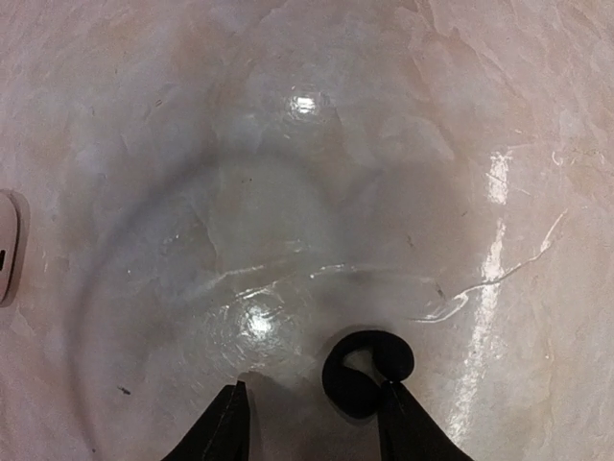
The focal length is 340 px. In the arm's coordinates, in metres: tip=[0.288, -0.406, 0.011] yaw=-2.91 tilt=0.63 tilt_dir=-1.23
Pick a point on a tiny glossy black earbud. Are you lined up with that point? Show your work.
Tiny glossy black earbud: pixel (352, 391)
Spot straight below the gripper: (313, 395)
Offset right in the image ≈ 0.012 m
Offset up in the image ≈ 0.001 m
Image right, in the arm's axes = (cos(yaw), sin(yaw)) = (cos(-2.91), sin(-2.91)) = (-0.973, -0.230)
Image up, in the arm's axes = (-sin(yaw), cos(yaw)) = (0.230, -0.973)
Move = offset right · image right + offset up · image up = 0.012 · (-0.973, -0.230) + 0.001 · (0.230, -0.973) = (-0.011, -0.004) m
Target = tip + move = (0.288, -0.406) + (-0.011, -0.004) = (0.277, -0.410) m
Length of the move = √((-0.011)² + (-0.004)²) = 0.012 m
Lined up (within 0.02 m)? 0.012 < 0.02, so yes
